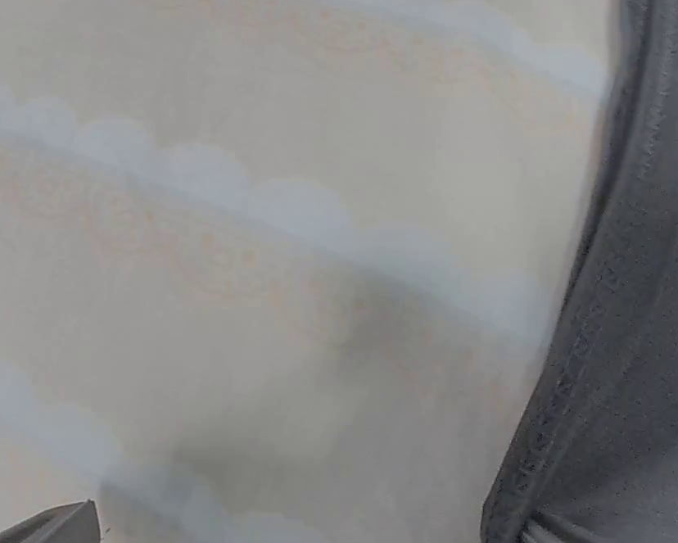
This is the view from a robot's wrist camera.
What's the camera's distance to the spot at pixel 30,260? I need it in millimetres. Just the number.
101
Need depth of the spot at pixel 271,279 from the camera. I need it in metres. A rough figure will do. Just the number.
0.10
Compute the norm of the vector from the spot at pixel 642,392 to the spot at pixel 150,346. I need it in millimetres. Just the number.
124
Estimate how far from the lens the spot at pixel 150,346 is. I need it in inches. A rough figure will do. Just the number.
4
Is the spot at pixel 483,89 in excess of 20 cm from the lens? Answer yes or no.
No.
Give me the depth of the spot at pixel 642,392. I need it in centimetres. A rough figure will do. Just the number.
9
